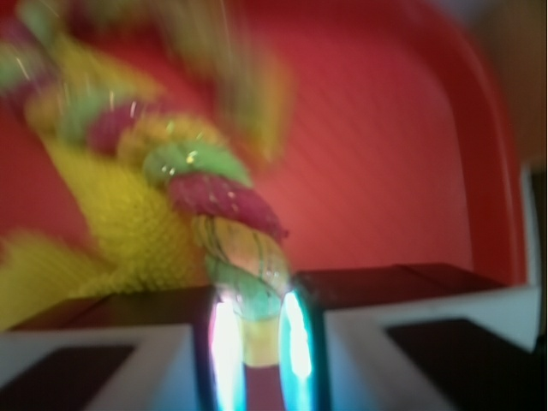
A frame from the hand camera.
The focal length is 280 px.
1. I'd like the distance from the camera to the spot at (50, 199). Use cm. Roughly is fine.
10 centimeters
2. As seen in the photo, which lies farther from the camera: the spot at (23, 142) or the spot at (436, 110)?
the spot at (436, 110)
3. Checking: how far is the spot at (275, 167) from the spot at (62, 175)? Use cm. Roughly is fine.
8 centimeters
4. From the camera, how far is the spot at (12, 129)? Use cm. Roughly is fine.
9 centimeters
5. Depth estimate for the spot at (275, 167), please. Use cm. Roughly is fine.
12 centimeters
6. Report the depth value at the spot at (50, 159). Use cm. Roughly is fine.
10 centimeters
